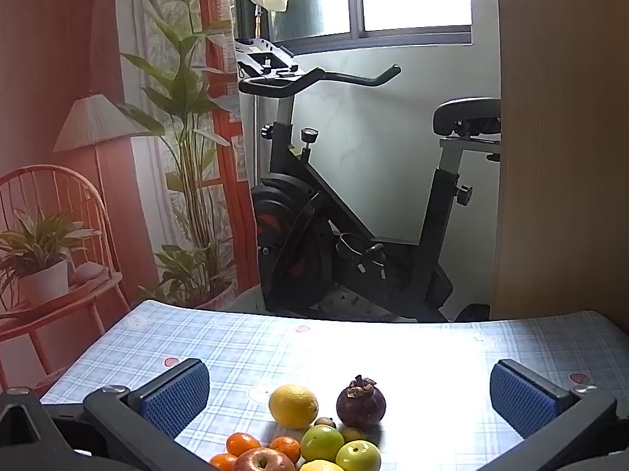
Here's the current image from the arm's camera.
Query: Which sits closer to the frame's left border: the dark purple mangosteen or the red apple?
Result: The red apple
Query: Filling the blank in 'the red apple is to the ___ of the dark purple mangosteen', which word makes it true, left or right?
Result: Left
